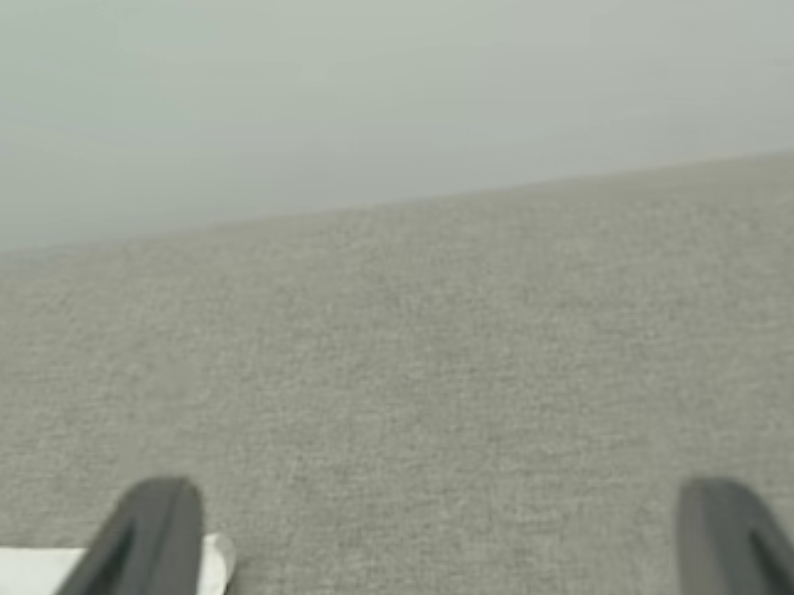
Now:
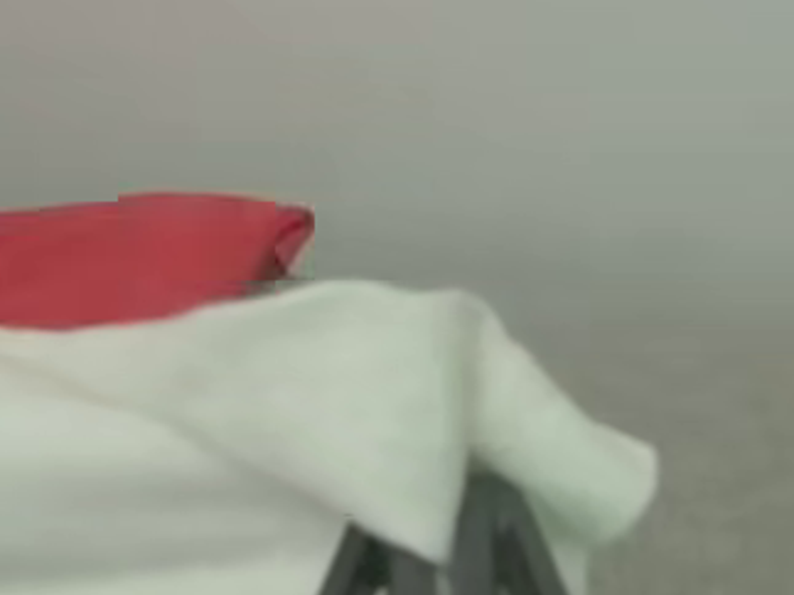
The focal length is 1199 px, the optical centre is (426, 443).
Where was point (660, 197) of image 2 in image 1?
[594, 120]
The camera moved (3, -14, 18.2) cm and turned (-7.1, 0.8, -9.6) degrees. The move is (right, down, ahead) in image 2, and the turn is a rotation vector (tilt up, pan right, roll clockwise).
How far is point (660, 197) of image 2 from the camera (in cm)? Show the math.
In image 1: (594, 120)
Lens distortion: small
With the camera's turn undone = (594, 120) rotated by (7.1, -0.8, 9.6) degrees = (650, -11)
Parallax in y = -11 − 197 = -208 px
Pixels from centre = -11 − 443 = -454 px
Depth = (focal length × move down − pixels from centre × move ahead) / parallax = (1199 × (-14) − (-454) × 18.2) / (-208) = (-16786 − (-8262.8)) / (-208) = -8523.2 / (-208) = 41.0 cm
